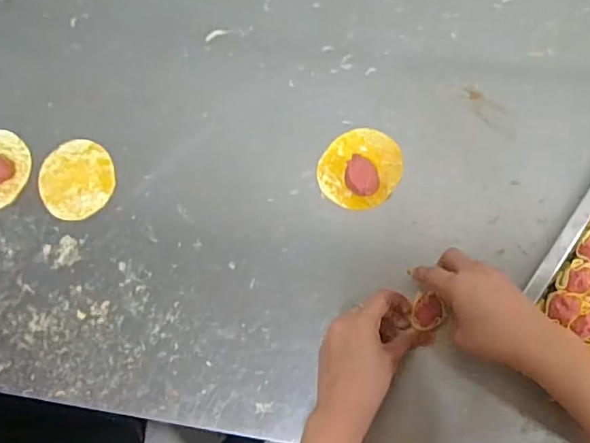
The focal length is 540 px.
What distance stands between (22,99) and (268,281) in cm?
35.0

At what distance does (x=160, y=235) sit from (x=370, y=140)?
0.774ft

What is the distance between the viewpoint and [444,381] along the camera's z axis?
0.479 metres

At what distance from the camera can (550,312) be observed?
1.426 feet

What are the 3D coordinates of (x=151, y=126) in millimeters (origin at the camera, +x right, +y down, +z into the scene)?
(-144, -96, 635)

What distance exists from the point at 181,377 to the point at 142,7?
0.411 m

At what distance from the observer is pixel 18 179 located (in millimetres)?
649

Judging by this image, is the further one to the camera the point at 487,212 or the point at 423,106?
the point at 423,106

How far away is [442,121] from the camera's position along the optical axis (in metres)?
0.552

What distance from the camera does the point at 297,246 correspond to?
1.819 ft

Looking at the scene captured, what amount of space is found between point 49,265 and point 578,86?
1.866ft

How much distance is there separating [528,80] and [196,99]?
1.140ft

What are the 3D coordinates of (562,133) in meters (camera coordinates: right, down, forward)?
(0.266, -0.087, 0.512)

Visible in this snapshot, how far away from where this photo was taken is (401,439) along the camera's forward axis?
1.615 feet

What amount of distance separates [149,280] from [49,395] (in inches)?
5.75

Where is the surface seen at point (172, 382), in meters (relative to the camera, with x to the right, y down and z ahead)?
(-0.115, 0.160, 0.547)

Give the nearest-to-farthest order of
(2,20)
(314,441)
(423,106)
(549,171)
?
(314,441)
(549,171)
(423,106)
(2,20)

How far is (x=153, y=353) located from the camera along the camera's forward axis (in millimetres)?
562

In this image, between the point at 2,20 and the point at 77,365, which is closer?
the point at 77,365

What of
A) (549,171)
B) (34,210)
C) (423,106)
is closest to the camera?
(549,171)

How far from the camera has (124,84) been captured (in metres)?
0.656

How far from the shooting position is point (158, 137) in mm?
629

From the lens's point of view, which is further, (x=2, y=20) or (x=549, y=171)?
(x=2, y=20)
